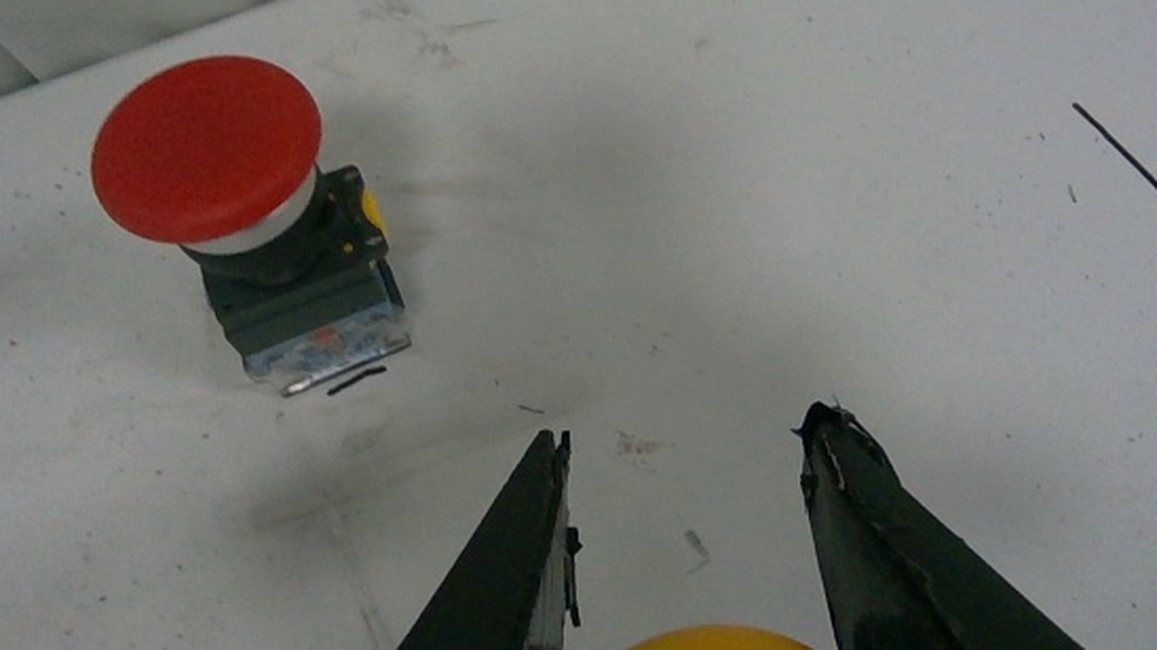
(1) what is distance of the red button to the camera
[A] 7.2 cm
[B] 14.0 cm
[C] 3.7 cm
[D] 27.4 cm
Solution: B
(2) How wide is the red button, for grasping purposes?
[A] 3.7 cm
[B] 2.2 cm
Solution: A
